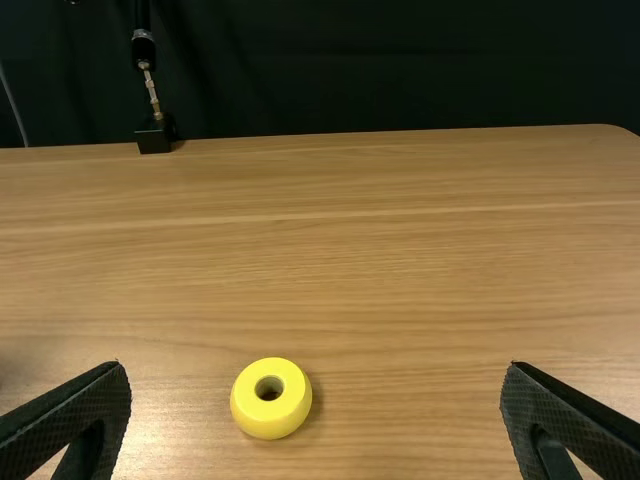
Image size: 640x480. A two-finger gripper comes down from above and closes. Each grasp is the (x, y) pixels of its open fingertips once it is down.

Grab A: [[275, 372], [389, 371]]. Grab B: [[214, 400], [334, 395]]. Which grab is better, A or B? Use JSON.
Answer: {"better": "B", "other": "finger_hits_object"}

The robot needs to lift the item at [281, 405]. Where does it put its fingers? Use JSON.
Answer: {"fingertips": [[216, 417], [328, 390]]}

